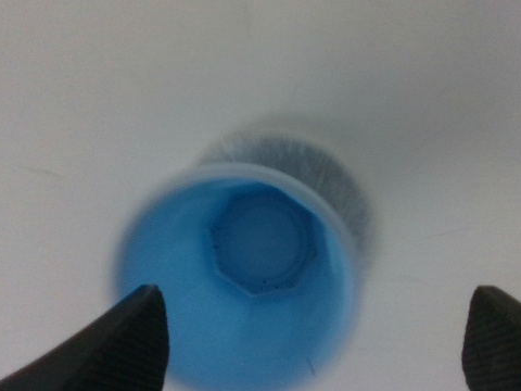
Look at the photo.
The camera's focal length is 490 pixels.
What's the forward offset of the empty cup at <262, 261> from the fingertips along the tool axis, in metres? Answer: 0.088 meters.
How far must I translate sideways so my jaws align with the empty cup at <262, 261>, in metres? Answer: Left 0.017 meters.
